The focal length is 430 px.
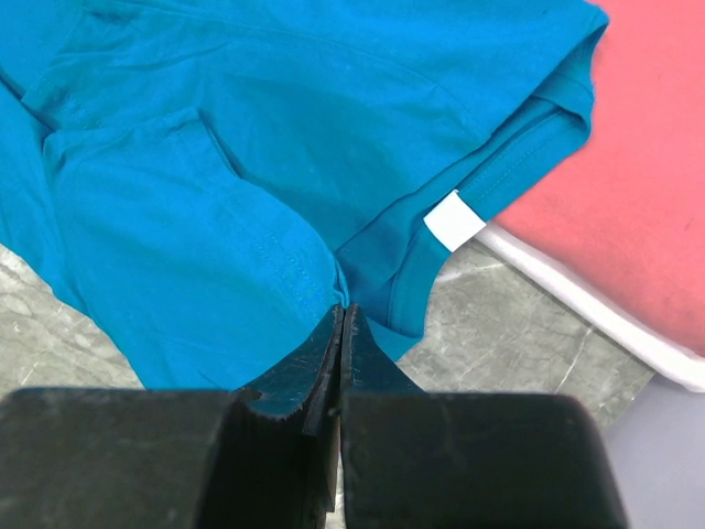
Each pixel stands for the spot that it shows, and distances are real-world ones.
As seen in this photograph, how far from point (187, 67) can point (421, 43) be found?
12.5 centimetres

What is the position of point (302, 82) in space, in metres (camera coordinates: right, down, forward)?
(-0.029, -0.088, 0.210)

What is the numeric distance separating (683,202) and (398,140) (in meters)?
0.151

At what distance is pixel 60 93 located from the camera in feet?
0.740

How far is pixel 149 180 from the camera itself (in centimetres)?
22.8

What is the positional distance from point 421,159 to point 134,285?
0.167m

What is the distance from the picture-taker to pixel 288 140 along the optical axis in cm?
23.2

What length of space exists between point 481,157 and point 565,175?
0.046m

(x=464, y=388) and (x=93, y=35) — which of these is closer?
(x=93, y=35)

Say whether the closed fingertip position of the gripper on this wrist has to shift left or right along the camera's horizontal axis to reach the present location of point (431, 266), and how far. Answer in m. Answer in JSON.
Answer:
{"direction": "right", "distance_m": 0.045}

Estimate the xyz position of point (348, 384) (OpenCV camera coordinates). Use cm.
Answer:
(-0.2, 2.3, 8.2)

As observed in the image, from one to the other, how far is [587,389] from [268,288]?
0.727ft

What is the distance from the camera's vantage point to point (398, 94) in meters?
0.196

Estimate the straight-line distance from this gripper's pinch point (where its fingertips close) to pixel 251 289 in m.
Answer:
0.094

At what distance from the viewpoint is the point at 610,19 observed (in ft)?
0.705

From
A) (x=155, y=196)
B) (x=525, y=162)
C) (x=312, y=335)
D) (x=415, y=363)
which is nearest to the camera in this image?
(x=312, y=335)

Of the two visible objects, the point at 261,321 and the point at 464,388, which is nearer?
the point at 261,321

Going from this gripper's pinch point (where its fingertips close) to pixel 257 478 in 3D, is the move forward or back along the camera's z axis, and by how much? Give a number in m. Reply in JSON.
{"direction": "back", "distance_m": 0.105}

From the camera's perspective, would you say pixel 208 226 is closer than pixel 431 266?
Yes

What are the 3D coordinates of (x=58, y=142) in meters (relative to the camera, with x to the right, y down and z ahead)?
(-0.161, -0.063, 0.228)

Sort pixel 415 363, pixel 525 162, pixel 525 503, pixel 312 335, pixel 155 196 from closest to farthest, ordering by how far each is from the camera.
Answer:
pixel 525 503 < pixel 312 335 < pixel 525 162 < pixel 155 196 < pixel 415 363

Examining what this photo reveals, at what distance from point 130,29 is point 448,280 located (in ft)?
0.736

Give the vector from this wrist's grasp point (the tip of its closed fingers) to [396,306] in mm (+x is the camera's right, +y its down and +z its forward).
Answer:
(26, 8, 108)

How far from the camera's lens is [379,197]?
0.223 metres

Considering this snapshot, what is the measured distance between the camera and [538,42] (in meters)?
0.187

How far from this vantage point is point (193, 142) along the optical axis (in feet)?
0.773

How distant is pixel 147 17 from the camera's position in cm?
22.3
